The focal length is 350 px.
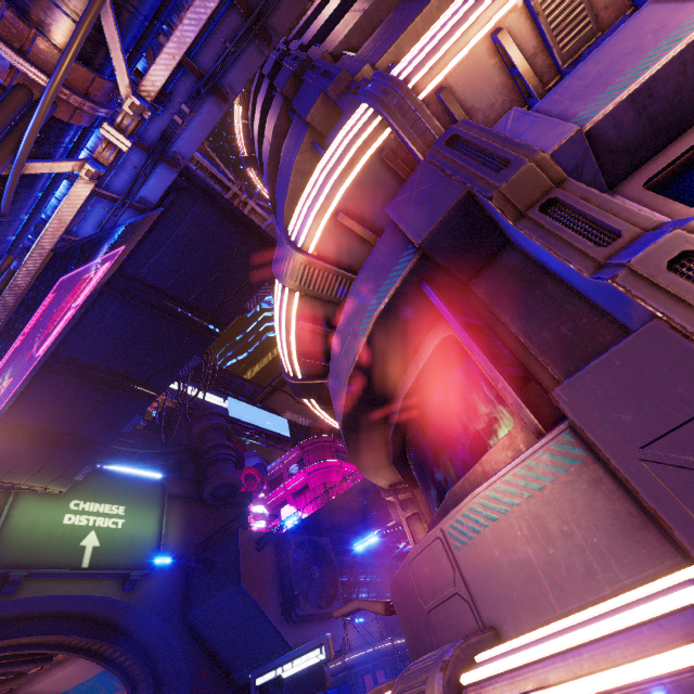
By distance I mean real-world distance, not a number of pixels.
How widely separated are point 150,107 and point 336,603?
24.3 m

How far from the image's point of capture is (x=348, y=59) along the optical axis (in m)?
6.38

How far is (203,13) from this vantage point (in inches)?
164

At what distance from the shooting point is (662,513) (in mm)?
1229

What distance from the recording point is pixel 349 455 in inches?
188

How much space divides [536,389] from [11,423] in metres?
18.2

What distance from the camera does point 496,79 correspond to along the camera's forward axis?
11.6 feet

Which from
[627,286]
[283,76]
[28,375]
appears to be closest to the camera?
[627,286]

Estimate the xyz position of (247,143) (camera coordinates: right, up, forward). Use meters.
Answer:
(-4.34, 8.89, 15.18)

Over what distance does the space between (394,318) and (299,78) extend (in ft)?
25.2

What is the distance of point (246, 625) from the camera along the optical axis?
1841cm

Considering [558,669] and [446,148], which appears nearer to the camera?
[558,669]

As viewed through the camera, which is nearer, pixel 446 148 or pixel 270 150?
pixel 446 148

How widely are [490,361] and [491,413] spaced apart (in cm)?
78

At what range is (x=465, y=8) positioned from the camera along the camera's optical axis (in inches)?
132

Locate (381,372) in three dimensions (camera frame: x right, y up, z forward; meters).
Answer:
(0.36, -0.27, 3.62)

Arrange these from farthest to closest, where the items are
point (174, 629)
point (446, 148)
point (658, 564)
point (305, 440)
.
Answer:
1. point (305, 440)
2. point (174, 629)
3. point (446, 148)
4. point (658, 564)

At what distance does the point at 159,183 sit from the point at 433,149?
8.62 meters

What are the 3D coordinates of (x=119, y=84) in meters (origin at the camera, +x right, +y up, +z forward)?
(-2.77, 3.20, 4.23)

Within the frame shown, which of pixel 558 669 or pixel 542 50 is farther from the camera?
pixel 542 50

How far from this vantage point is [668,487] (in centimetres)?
124

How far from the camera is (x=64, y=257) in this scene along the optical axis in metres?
5.93

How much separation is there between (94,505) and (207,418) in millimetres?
9770
